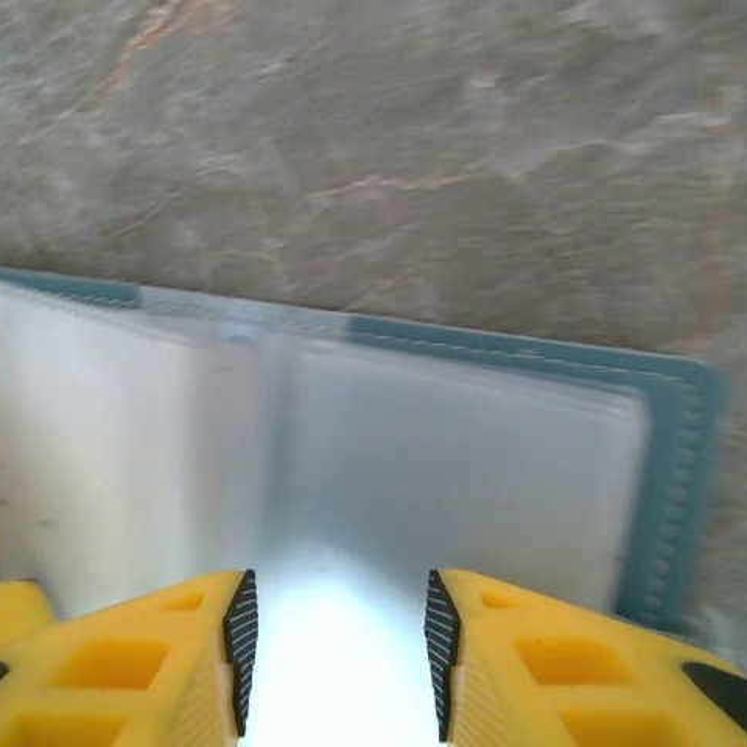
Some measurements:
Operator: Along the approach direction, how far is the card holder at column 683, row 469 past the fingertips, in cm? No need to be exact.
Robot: 1 cm
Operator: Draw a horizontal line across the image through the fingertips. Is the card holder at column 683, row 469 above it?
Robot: yes
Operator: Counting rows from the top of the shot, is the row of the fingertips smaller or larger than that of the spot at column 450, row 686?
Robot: smaller
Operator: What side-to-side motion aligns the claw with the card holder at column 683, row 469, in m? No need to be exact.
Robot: right by 0.05 m
